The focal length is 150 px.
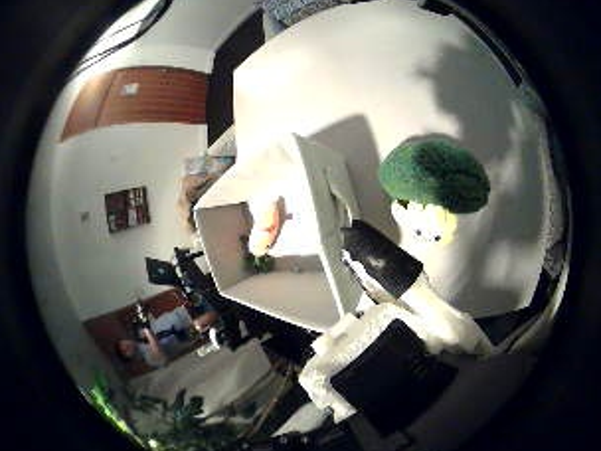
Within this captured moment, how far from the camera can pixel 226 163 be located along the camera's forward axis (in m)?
0.99

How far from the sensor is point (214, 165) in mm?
923

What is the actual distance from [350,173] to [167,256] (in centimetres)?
277.4

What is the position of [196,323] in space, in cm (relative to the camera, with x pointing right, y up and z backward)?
(-57.5, -55.0, -62.3)

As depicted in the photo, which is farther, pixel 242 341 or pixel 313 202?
pixel 242 341

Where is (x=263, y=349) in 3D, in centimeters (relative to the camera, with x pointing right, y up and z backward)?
(-38.1, -131.9, -127.2)

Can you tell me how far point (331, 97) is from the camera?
236 mm

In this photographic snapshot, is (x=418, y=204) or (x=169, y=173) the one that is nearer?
(x=418, y=204)

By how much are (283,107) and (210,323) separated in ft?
3.38

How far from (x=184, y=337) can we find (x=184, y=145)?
266.3 cm

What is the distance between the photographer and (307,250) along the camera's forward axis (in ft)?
1.11

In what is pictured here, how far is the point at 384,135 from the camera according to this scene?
0.21 m

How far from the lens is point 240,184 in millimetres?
263

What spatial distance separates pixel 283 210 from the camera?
1.162ft

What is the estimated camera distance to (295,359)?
1058 mm

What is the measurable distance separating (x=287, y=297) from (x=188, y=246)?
2643mm

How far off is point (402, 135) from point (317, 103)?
7.15 inches

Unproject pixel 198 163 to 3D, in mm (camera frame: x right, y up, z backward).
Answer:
(-707, 434, -859)

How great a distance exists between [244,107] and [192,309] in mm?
1473

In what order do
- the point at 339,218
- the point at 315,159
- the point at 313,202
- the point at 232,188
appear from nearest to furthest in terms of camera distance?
the point at 313,202 → the point at 315,159 → the point at 339,218 → the point at 232,188

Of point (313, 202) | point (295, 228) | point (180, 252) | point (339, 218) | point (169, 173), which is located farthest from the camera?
point (169, 173)

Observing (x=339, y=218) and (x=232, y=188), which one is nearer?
(x=339, y=218)

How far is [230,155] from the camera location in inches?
38.88
